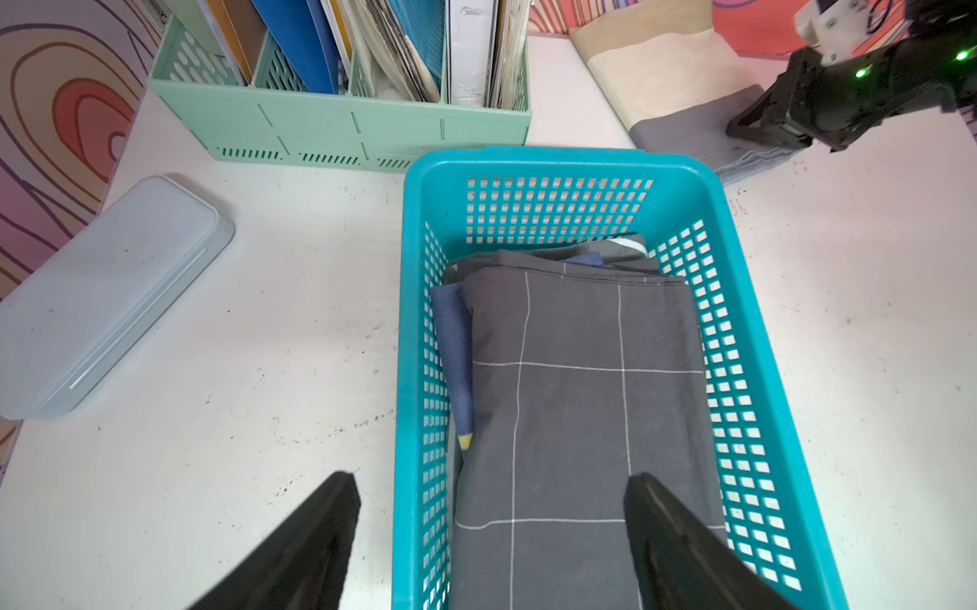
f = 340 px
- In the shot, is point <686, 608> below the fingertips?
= yes
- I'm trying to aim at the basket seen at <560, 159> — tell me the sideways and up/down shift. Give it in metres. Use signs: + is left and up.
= (-0.058, 0.058)
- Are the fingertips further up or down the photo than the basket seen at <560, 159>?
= down
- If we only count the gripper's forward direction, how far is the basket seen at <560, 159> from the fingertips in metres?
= 0.234
